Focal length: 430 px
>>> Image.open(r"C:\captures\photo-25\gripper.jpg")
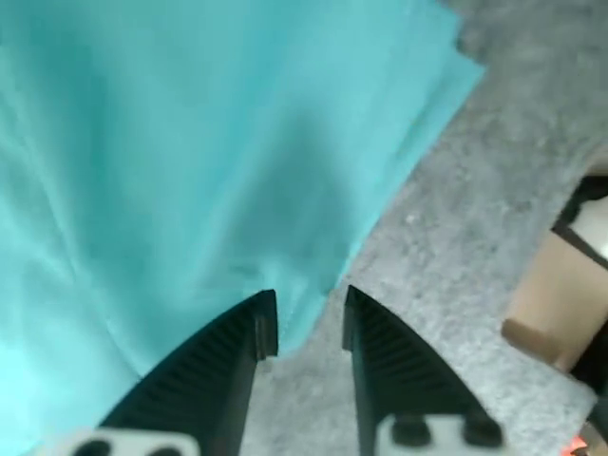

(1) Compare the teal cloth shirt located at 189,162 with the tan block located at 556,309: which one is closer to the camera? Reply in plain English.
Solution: From the camera's viewpoint, the closer of the teal cloth shirt located at 189,162 and the tan block located at 556,309 is the teal cloth shirt.
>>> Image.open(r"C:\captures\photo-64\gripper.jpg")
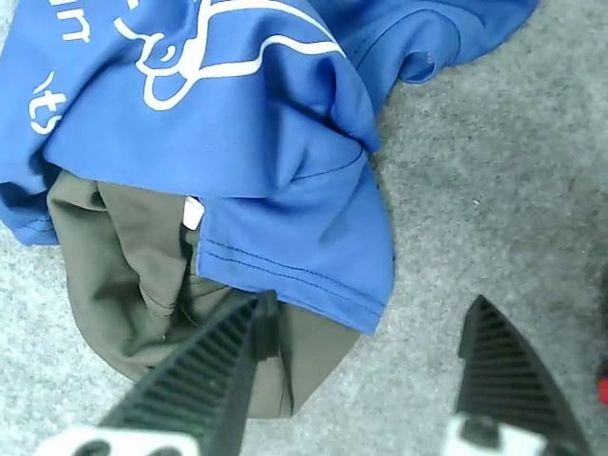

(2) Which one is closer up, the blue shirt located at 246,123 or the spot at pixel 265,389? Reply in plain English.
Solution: Comparing the blue shirt located at 246,123 and the spot at pixel 265,389, the smaller distance from the camera belongs to the blue shirt located at 246,123.
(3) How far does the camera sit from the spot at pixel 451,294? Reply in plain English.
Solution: The camera sees the spot at pixel 451,294 at a depth of 9 inches.
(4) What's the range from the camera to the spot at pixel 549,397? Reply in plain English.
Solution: From where the picture was taken, the spot at pixel 549,397 is about 3 inches away.
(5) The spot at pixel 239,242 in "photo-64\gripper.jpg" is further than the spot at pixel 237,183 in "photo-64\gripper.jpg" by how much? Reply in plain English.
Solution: The offset in depth of the spot at pixel 239,242 in "photo-64\gripper.jpg" relative to the spot at pixel 237,183 in "photo-64\gripper.jpg" is 1 inch.
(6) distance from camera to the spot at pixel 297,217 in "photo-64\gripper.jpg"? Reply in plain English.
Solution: The spot at pixel 297,217 in "photo-64\gripper.jpg" lies at roughly 7 inches from the camera.
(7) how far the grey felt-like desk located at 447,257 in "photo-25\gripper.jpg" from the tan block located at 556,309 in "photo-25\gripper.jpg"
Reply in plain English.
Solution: The actual distance between the grey felt-like desk located at 447,257 in "photo-25\gripper.jpg" and the tan block located at 556,309 in "photo-25\gripper.jpg" is close to 2 inches.
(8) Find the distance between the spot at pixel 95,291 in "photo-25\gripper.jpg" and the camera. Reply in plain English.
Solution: The camera depth at the spot at pixel 95,291 in "photo-25\gripper.jpg" is 5 inches.
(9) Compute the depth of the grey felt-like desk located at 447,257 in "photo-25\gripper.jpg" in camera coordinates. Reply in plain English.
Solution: The estimated depth of the grey felt-like desk located at 447,257 in "photo-25\gripper.jpg" from the camera is 5 inches.
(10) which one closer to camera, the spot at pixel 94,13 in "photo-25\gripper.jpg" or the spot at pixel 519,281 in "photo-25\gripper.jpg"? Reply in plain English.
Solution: Of the two, the spot at pixel 94,13 in "photo-25\gripper.jpg" and the spot at pixel 519,281 in "photo-25\gripper.jpg", the one nearest the camera is the spot at pixel 94,13 in "photo-25\gripper.jpg".
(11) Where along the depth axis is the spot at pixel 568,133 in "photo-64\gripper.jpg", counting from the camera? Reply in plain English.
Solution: The depth of the spot at pixel 568,133 in "photo-64\gripper.jpg" is 9 inches.
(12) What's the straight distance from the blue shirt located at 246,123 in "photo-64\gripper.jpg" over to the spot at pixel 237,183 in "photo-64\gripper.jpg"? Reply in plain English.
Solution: The real-world distance between the blue shirt located at 246,123 in "photo-64\gripper.jpg" and the spot at pixel 237,183 in "photo-64\gripper.jpg" is approximately 1 inch.
